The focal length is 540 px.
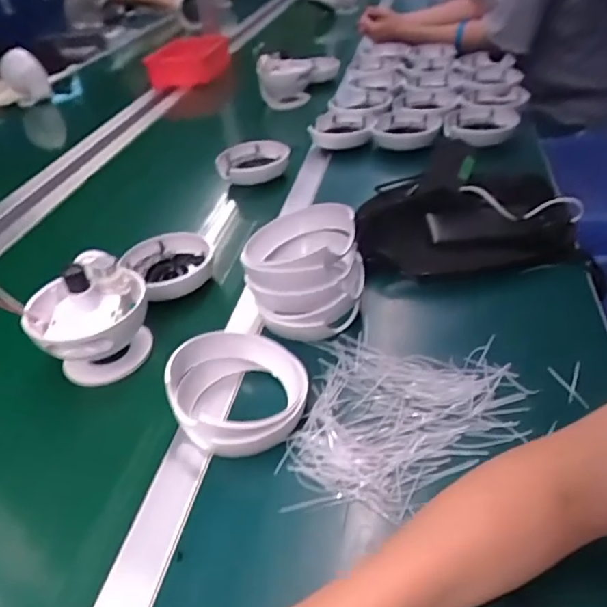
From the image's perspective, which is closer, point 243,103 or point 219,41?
point 243,103

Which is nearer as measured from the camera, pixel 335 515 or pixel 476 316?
pixel 335 515

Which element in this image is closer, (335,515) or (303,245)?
(335,515)

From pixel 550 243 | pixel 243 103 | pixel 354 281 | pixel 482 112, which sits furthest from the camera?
pixel 243 103

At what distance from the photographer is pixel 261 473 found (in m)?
0.445

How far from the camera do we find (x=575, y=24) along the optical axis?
49.72 inches

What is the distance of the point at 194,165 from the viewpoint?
153.7 cm

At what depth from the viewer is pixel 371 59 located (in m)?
1.247

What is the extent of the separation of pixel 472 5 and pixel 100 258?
1.200 m

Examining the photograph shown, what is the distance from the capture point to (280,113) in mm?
1278

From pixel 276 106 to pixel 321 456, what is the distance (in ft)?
3.285

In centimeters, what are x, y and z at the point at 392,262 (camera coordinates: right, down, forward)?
(10.5, -4.9, 64.5)

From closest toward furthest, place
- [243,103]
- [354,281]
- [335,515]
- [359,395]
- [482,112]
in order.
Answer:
[335,515]
[359,395]
[354,281]
[482,112]
[243,103]

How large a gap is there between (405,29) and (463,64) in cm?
36.1

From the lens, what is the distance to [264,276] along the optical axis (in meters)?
0.528

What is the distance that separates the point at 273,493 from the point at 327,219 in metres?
0.299

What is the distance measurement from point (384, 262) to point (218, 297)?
0.216 metres

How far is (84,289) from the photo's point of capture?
0.542m

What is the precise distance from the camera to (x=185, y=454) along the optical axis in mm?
483

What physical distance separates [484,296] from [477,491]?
325mm

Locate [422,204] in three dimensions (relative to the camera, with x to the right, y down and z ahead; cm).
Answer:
(15.5, -12.9, 71.0)

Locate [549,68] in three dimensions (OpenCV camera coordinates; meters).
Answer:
(0.591, -0.565, 1.306)

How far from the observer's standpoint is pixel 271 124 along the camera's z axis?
129.7 cm
